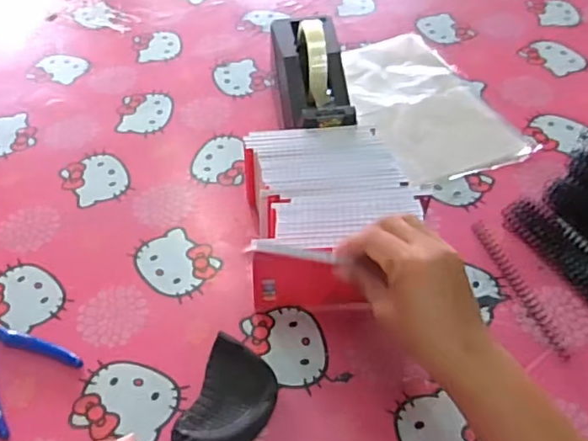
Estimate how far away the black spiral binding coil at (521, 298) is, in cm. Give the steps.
Edge pixels: (472, 224), (566, 359)
Actual size: about 15.8 cm
Size in the image = sqrt((566 - 472)^2 + (359 - 224)^2) = 165 px
Focal length: about 550 px
Distance = focal length * actual size / size in the image = 550 * 15.8 / 165 = 52.7 cm
